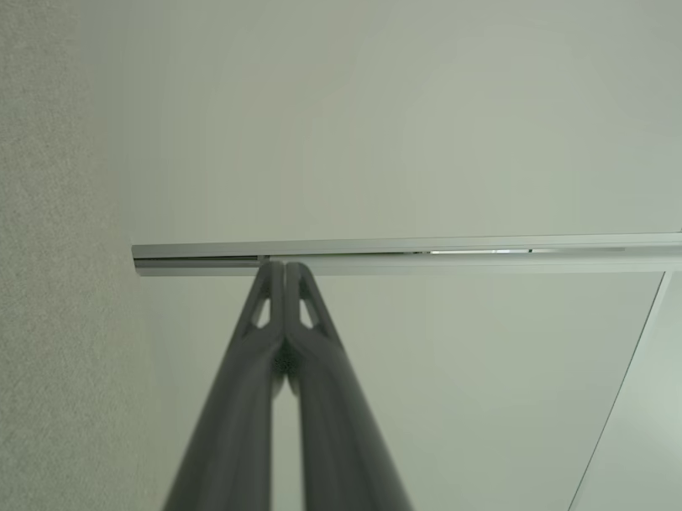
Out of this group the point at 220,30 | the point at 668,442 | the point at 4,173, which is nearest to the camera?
the point at 4,173

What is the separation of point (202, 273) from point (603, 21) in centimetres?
75.9

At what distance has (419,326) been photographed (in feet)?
2.810

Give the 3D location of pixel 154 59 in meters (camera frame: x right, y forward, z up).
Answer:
(-0.278, 0.581, 0.294)

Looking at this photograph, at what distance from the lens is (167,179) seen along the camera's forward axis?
2.181 ft

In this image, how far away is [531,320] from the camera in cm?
86.9

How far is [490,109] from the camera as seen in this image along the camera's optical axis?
0.669 m

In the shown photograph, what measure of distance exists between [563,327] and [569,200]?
27.5cm

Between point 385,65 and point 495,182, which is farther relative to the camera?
point 495,182

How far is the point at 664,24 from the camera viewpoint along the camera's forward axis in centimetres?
63.7

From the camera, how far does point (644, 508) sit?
45.44 inches

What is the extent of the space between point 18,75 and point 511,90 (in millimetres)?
648

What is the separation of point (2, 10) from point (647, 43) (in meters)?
0.811

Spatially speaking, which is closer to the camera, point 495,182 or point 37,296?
point 37,296

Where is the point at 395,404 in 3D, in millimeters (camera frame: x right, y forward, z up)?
(119, 939, -330)

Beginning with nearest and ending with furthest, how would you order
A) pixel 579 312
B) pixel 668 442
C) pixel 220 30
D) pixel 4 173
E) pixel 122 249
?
pixel 4 173
pixel 122 249
pixel 220 30
pixel 579 312
pixel 668 442

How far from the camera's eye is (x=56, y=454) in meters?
0.244

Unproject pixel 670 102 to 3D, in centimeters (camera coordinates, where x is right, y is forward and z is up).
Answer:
(52.9, 69.6, 24.6)

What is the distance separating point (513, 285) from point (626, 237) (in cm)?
20.8

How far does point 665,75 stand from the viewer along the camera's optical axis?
673 millimetres

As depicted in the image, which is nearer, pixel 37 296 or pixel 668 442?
pixel 37 296

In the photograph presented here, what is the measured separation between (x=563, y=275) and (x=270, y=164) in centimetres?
59.2

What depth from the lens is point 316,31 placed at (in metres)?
0.588
